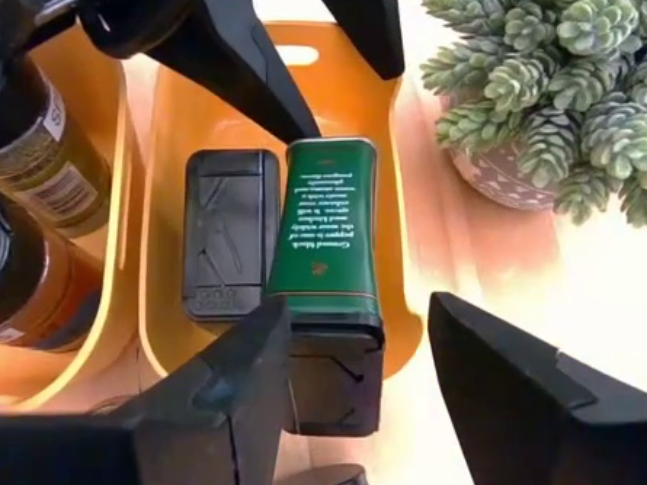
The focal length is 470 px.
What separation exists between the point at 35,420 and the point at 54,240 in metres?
0.13

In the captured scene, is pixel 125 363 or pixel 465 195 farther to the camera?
pixel 465 195

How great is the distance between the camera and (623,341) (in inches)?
9.47

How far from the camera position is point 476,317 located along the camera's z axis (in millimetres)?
94

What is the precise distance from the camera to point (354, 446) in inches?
8.44

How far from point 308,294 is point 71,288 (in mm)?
89

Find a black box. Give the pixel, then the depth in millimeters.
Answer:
[233,234], 151 millimeters

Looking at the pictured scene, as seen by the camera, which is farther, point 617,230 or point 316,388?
point 617,230

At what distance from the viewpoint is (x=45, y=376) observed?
206 millimetres

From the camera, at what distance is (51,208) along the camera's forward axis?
7.41 inches

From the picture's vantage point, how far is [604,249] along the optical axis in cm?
25.4

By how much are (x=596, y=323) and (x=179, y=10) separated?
23.6 centimetres

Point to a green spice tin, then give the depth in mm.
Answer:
[326,234], 132 mm

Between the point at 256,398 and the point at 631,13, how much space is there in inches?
5.90

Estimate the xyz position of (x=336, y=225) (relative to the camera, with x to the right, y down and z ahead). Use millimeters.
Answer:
(4, -5, 133)

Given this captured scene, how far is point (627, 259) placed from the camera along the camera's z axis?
25.4 centimetres

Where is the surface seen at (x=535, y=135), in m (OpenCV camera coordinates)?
(0.072, -0.036, 0.163)

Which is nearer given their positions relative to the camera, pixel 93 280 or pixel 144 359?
pixel 93 280

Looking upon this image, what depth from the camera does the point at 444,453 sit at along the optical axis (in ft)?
0.71
